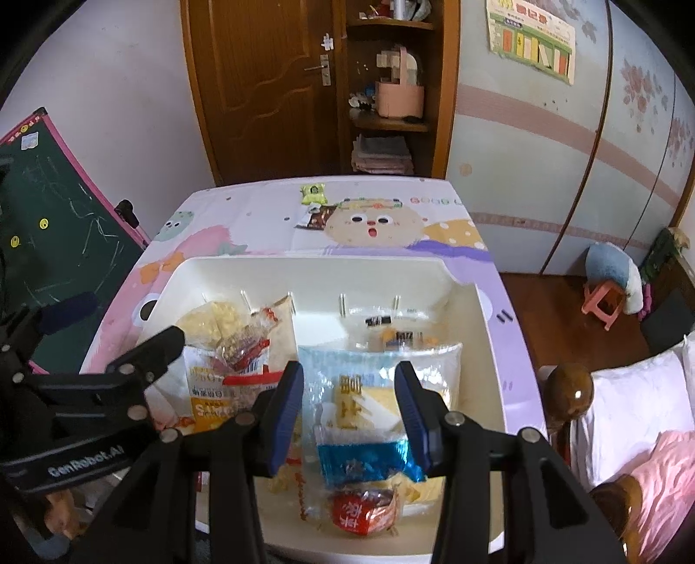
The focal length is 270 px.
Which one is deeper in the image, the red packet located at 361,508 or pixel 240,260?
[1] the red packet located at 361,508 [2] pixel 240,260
[2]

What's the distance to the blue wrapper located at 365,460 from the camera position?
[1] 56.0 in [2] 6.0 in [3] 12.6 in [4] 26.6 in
[2]

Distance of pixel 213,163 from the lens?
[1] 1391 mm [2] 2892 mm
[1]

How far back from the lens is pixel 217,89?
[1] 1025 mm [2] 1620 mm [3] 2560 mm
[1]

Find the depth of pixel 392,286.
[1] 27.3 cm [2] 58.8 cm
[1]

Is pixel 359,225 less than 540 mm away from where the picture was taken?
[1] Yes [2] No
[1]

